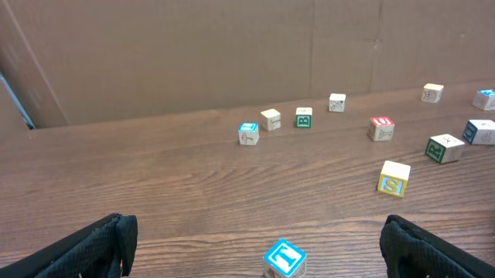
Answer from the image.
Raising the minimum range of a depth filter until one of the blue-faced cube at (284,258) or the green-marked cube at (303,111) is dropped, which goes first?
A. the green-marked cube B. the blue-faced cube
B
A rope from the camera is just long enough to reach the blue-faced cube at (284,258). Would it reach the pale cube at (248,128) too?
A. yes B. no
B
